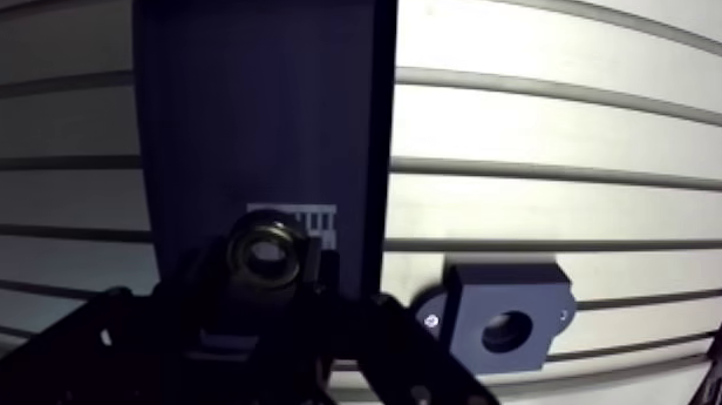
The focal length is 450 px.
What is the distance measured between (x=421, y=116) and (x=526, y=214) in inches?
3.58

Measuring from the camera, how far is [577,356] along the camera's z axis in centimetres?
32.1

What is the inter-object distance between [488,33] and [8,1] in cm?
28.6

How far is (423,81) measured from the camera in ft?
0.767

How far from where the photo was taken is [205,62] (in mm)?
215

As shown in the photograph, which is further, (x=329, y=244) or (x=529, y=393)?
(x=529, y=393)

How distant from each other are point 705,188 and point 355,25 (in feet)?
0.927

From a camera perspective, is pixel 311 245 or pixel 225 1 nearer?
pixel 311 245

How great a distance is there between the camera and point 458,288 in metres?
0.258

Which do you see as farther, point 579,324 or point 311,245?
point 579,324

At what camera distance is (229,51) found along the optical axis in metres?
0.214

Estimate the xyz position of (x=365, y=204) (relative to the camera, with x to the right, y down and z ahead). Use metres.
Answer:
(0.002, 0.001, 0.249)

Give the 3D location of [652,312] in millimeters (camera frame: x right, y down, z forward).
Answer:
(241, 89, 306)

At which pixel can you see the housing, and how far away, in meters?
(535, 296), 0.259 meters

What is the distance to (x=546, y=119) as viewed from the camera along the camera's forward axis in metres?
0.241

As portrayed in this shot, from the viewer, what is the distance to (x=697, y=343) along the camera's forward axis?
33.0cm

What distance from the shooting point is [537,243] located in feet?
0.909

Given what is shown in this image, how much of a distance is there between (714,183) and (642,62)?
13.0 centimetres
